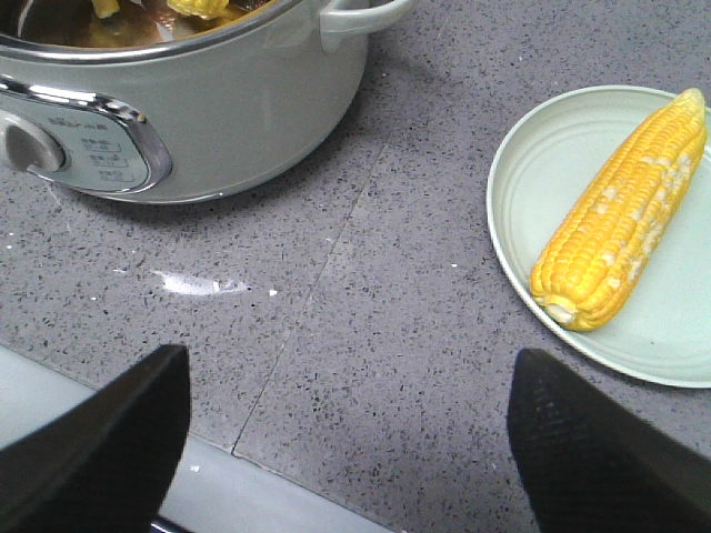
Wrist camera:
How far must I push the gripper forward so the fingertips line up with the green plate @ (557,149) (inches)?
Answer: 10.1
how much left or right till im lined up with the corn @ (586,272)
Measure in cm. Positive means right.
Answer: 11.7
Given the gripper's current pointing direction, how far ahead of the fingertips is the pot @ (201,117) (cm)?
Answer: 16.5
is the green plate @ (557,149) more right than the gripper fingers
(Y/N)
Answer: Y.
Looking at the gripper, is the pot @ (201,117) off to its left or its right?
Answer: left
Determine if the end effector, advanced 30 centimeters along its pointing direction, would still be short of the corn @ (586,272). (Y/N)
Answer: N.
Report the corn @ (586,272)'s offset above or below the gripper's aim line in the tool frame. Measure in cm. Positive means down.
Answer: 4.1
